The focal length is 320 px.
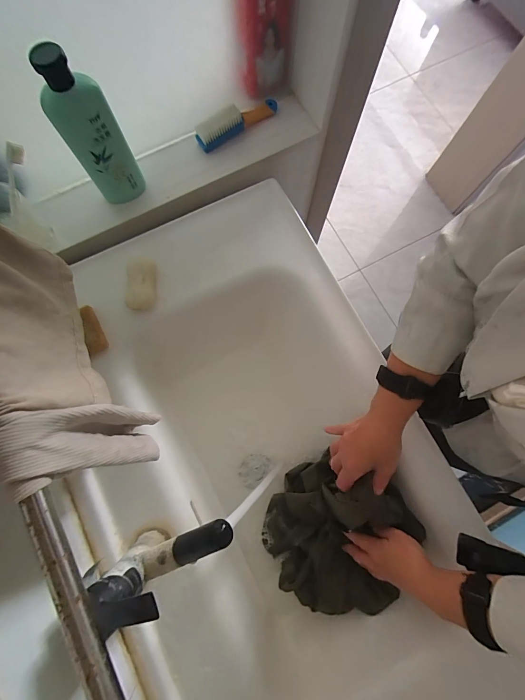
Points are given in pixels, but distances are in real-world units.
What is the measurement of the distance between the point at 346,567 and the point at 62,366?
50.6cm

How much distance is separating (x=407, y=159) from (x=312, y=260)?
4.570ft

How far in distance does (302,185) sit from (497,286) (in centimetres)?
52.9

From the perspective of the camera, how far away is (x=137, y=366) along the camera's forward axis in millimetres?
523

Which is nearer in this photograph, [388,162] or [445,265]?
[445,265]

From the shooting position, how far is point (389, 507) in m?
0.466

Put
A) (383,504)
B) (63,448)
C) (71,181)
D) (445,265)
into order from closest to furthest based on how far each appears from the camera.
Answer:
(63,448) → (445,265) → (383,504) → (71,181)

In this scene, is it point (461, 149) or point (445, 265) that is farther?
point (461, 149)

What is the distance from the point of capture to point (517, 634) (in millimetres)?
303

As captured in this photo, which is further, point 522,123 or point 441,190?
point 441,190

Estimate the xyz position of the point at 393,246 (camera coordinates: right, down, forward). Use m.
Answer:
(0.601, -0.476, 1.448)

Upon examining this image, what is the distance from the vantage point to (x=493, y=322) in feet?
0.815

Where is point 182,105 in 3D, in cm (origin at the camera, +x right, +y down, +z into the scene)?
(-13.0, -39.9, 51.6)

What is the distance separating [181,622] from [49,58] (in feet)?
2.266

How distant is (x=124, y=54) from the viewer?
451mm

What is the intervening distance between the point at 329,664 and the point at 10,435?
52.9cm

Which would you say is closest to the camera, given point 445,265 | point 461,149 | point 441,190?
point 445,265

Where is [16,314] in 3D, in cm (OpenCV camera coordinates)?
(-21.9, -3.2, 28.1)

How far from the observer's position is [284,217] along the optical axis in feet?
1.751

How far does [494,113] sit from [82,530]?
1.643 m

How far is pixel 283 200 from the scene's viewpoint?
1.771 feet

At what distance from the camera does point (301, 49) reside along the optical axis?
0.521m

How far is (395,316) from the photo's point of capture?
1.364 m
